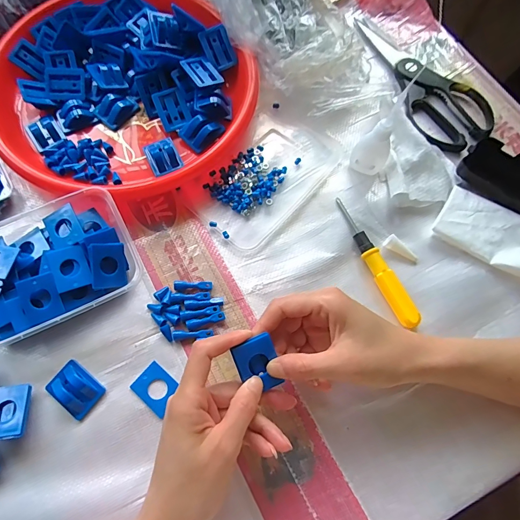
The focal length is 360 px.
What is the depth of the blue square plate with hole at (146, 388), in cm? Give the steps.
Edge pixels: (131, 383), (164, 416)
Real size across the line of sight ≈ 4.2 cm
Size in pixels = √((164 - 131)² + (416 - 383)²) = 47 px
Depth = focal length × real size / size in pixels = 360 × 4.2 / 47 = 32.2 cm
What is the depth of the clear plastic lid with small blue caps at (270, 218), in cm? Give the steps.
Edge pixels: (316, 133), (222, 239)
Real size across the line of sight ≈ 15.3 cm
Size in pixels = √((316 - 222)² + (239 - 133)²) = 142 px
Depth = focal length × real size / size in pixels = 360 × 15.3 / 142 = 38.8 cm
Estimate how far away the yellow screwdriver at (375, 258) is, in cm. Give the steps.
Edge pixels: (335, 200), (416, 328)
Real size across the line of sight ≈ 14.9 cm
Size in pixels = √((416 - 335)² + (328 - 200)²) = 151 px
Depth = focal length × real size / size in pixels = 360 × 14.9 / 151 = 35.5 cm
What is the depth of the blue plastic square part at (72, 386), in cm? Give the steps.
Edge pixels: (57, 372), (94, 406)
Real size across the line of sight ≈ 4.4 cm
Size in pixels = √((94 - 57)² + (406 - 372)²) = 50 px
Depth = focal length × real size / size in pixels = 360 × 4.4 / 50 = 31.7 cm
